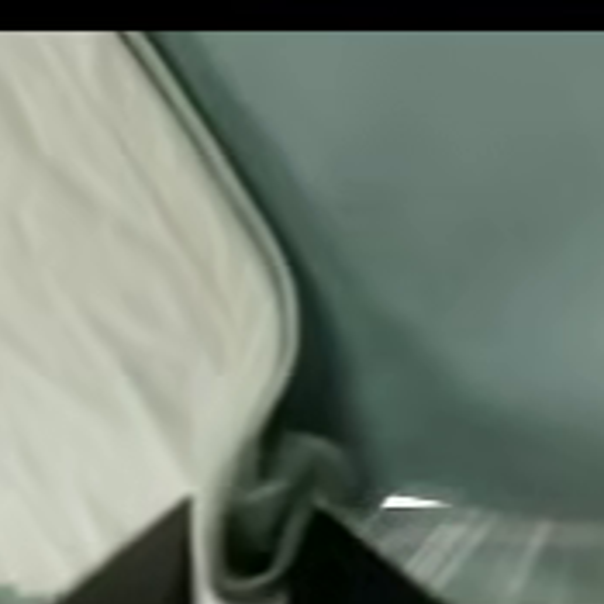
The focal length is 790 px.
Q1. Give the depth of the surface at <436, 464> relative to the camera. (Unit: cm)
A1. about 15.9 centimetres

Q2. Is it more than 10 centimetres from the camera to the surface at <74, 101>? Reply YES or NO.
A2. YES

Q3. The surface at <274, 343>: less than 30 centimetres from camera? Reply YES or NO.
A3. YES

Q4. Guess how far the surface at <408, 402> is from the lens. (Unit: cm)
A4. about 15.1 centimetres

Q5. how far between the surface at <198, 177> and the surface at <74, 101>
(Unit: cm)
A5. about 3.3 centimetres

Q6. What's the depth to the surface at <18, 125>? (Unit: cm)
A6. about 17.9 centimetres

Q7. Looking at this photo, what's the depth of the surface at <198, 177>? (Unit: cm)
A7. about 15.6 centimetres

